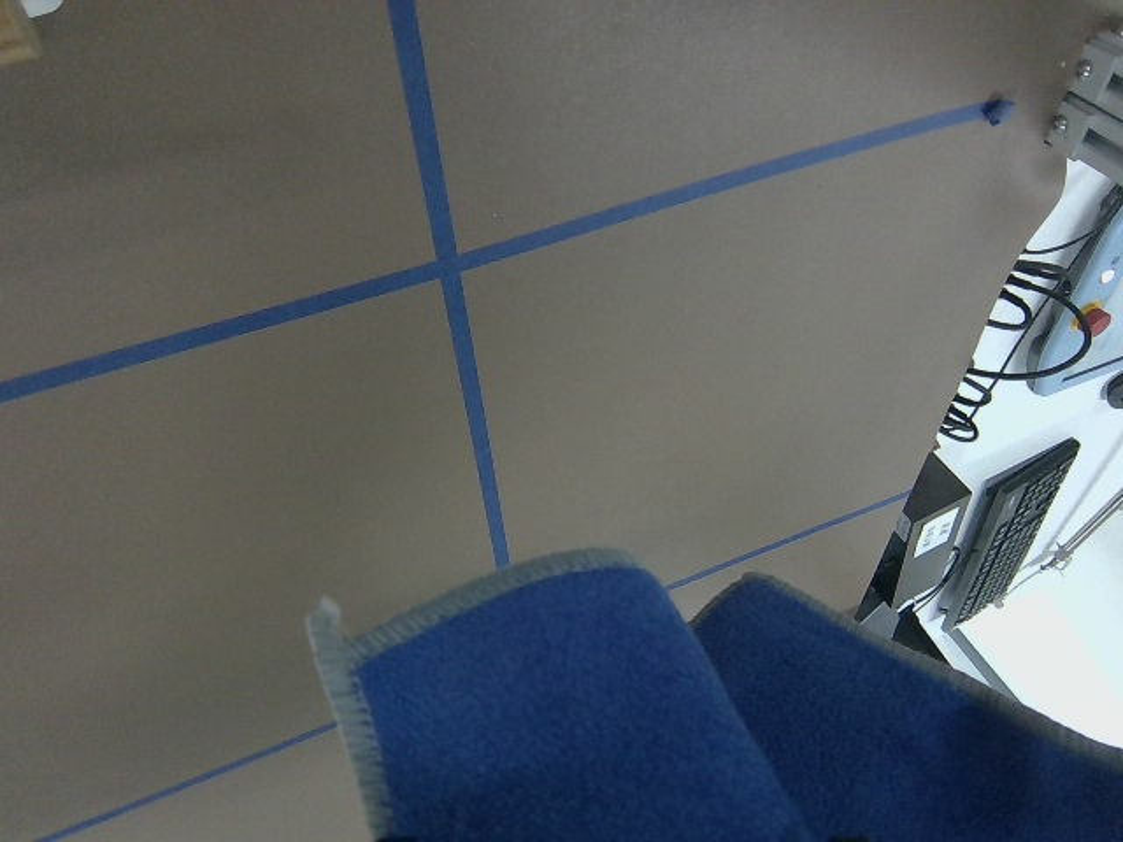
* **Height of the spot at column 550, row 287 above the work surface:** 0.0 inches
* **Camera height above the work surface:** 12.4 inches
